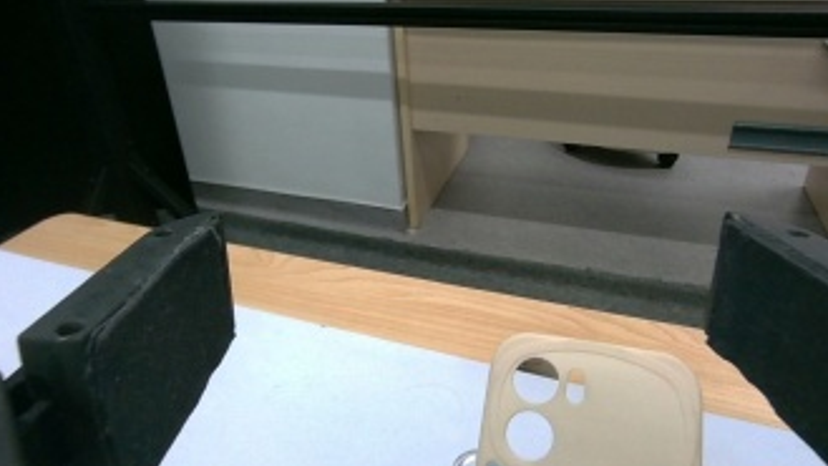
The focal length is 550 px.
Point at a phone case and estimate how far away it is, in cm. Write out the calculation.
Pixel: (592, 429)
Edges: (481, 418), (700, 418)
Apparent size = 700 - 481 = 219 px
Real size: about 8.2 cm
Depth = focal length * real size / apparent size = 550 * 8.2 / 219 = 20.6 cm
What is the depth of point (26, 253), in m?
0.541
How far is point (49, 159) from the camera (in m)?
1.431
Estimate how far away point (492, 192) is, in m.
1.839
